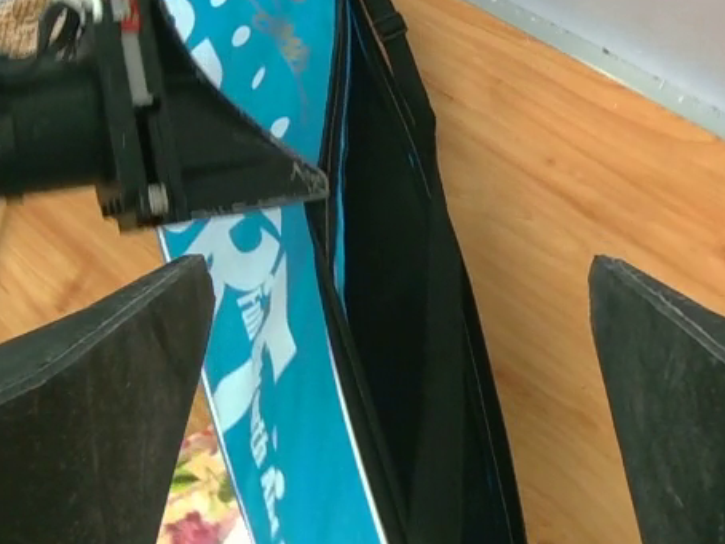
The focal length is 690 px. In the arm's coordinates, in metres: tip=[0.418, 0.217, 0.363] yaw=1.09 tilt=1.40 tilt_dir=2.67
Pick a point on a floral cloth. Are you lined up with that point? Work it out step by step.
Floral cloth: at (203, 520)
Going straight down, the gripper lands at: (446, 477)
Gap right in the image ≈ -0.160 m
Gap up in the image ≈ -0.026 m
Image right, in the arm's axes = (cos(yaw), sin(yaw)) = (cos(1.09), sin(1.09)) = (0.462, 0.887)
Image up, in the arm's axes = (-sin(yaw), cos(yaw)) = (-0.887, 0.462)
Move = gap right × image right + gap up × image up = -0.160 × (0.462, 0.887) + (-0.026) × (-0.887, 0.462) = (-0.051, -0.154) m
New position = tip + move = (0.418, 0.217) + (-0.051, -0.154) = (0.367, 0.063) m
Distance to move = √((-0.051)² + (-0.154)²) = 0.162 m
Lined up (within 0.02 m)? 0.162 ≥ 0.02, so no
